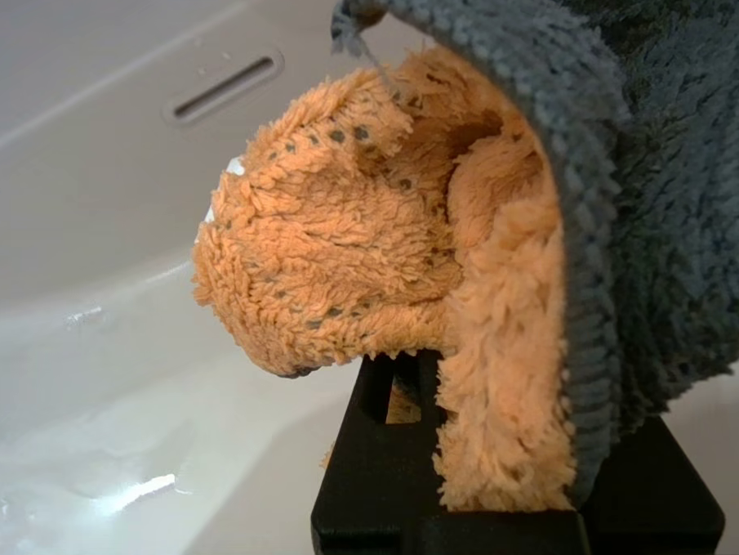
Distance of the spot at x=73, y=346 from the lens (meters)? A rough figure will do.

roughly 0.37 meters

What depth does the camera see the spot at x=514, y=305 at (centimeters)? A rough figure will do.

roughly 7 centimeters

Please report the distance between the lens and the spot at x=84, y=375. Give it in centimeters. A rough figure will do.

roughly 37 centimeters

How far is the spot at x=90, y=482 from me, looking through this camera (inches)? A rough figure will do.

roughly 14 inches

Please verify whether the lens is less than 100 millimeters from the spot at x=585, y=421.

yes

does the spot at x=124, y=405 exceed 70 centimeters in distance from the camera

no

